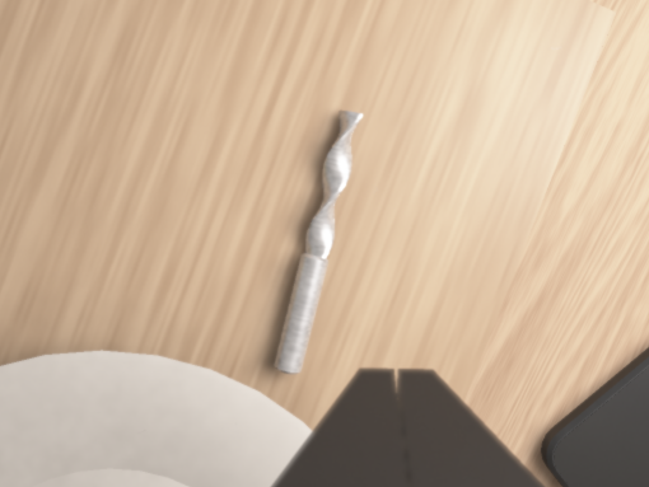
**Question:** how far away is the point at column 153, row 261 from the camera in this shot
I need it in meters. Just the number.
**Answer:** 0.219

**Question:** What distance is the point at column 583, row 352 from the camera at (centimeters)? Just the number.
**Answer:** 23.2

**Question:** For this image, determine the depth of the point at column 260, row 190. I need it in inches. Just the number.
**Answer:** 8.6

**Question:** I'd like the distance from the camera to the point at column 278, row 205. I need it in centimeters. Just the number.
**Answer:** 22.0

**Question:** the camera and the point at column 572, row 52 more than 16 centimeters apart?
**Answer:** yes

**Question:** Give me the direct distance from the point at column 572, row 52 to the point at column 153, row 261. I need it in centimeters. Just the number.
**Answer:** 16.6

